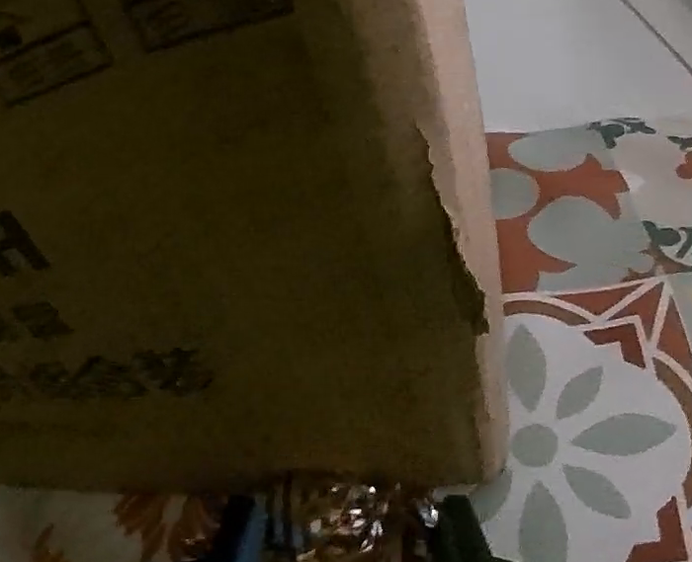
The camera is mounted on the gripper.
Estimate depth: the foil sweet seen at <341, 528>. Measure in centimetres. approximately 11.5 cm
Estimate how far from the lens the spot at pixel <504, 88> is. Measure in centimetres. approximately 26.0 cm
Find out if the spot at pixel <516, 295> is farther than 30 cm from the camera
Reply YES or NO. NO
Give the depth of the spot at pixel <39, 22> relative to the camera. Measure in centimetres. approximately 5.7 cm
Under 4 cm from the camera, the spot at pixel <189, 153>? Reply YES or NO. NO
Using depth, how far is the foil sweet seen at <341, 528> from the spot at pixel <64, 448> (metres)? approximately 0.071 m
